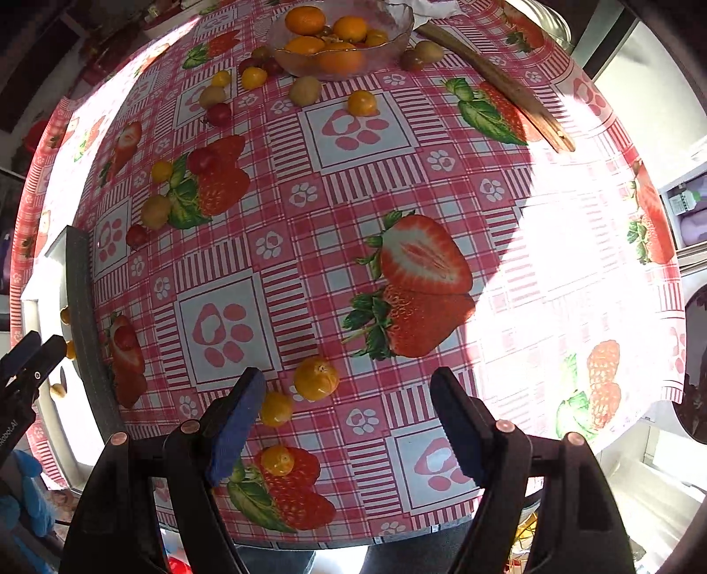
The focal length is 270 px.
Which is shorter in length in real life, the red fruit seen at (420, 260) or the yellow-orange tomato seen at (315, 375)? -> the yellow-orange tomato
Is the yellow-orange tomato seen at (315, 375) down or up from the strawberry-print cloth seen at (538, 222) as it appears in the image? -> down
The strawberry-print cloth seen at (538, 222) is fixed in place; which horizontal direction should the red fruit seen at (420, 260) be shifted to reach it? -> right
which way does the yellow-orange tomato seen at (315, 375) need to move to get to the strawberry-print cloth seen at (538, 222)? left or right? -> right
